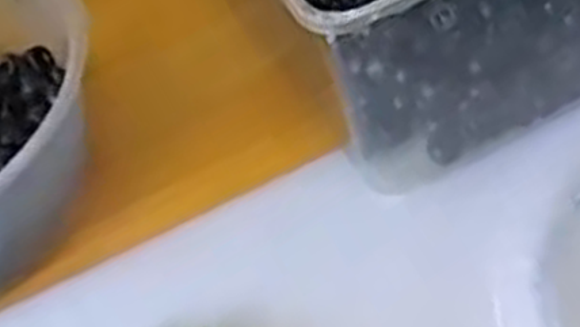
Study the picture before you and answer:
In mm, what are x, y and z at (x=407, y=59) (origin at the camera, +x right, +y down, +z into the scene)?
(65, -58, 577)

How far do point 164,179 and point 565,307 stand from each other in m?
0.251

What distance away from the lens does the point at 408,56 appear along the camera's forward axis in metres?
0.581

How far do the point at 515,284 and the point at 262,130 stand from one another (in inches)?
7.58

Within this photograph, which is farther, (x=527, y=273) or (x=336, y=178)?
(x=336, y=178)

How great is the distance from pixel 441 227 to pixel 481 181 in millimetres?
37

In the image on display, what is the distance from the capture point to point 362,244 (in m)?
0.533

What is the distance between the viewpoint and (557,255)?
0.505m

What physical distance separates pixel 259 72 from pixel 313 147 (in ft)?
0.280

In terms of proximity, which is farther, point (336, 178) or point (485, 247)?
point (336, 178)

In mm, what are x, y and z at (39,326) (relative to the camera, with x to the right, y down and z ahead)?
(-126, 83, 549)

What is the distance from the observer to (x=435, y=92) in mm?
565

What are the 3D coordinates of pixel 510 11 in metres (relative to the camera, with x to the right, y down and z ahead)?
(0.123, -0.085, 0.576)

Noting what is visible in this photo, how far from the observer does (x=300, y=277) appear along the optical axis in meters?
0.531

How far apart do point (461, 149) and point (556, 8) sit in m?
0.102

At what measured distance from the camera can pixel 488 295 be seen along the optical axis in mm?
492

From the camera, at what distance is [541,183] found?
537 mm

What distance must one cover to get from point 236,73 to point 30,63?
119 millimetres

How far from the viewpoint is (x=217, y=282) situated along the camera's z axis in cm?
54.3

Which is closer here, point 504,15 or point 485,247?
point 485,247

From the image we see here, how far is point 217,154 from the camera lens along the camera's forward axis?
0.620m
